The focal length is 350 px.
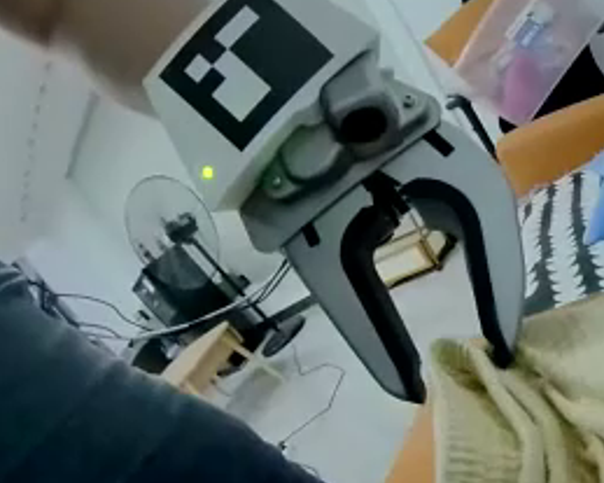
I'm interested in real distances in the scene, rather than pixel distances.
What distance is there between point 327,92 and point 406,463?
248 millimetres

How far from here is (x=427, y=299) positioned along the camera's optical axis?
158.6cm

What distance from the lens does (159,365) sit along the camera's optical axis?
2.979m

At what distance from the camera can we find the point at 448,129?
0.146 m

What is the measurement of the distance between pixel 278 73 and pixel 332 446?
49.82 inches

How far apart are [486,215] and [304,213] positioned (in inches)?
3.06

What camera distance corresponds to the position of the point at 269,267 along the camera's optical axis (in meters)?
2.779

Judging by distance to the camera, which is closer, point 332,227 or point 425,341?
point 332,227

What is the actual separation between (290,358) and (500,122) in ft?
5.628

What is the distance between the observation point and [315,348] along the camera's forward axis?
6.635 feet

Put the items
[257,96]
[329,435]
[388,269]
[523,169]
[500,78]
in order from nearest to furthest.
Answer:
[257,96] < [523,169] < [500,78] < [329,435] < [388,269]

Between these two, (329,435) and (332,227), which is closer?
(332,227)

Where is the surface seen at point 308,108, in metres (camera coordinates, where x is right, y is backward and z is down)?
(0.001, -0.142, -0.049)

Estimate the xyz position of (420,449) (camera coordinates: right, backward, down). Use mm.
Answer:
(81, -230, 157)

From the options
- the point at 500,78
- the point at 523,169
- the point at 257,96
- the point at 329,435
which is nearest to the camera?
the point at 257,96

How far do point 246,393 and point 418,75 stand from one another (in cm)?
204.0

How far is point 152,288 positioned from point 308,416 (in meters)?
1.857

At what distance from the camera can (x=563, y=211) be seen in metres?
0.609

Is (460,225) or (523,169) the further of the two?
(523,169)

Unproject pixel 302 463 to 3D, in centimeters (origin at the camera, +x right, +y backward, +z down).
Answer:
(-6.0, -119.7, 79.5)

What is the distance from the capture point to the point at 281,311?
2.854 m

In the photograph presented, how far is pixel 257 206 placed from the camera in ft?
0.573

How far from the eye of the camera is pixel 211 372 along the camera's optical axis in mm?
1732
